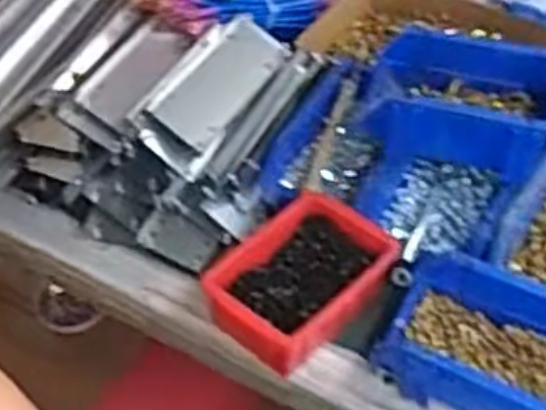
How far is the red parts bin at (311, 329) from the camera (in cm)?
75.3
